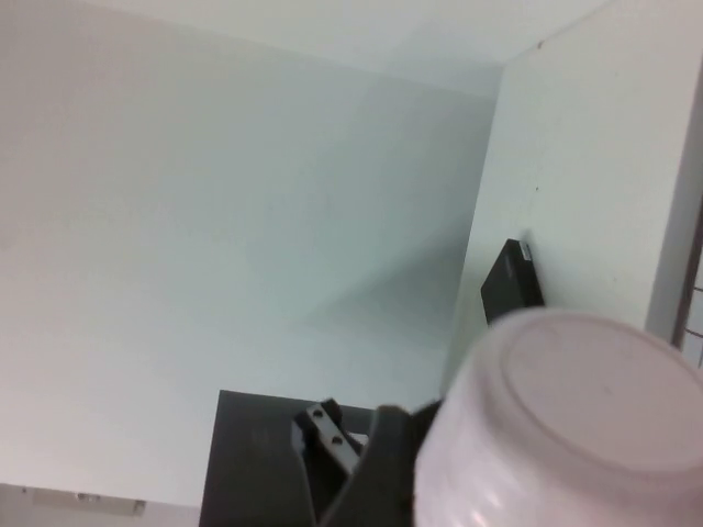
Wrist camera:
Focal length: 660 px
<question>What's the camera's distance to point (25,418)? Use metres. Leave out the unit.</question>
<answer>1.059</answer>
<question>What's the depth of point (334,227) in this frame? Use metres. Leave out the unit.</question>
<answer>1.061</answer>
<question>Tell me if point (446,156) is beyond 0.6 meters from the camera. Write 1 for yes and 0 for no.</question>
<answer>1</answer>
<question>camera to point (209,318) distance pls
Use metres. Leave out the unit.</question>
<answer>1.061</answer>
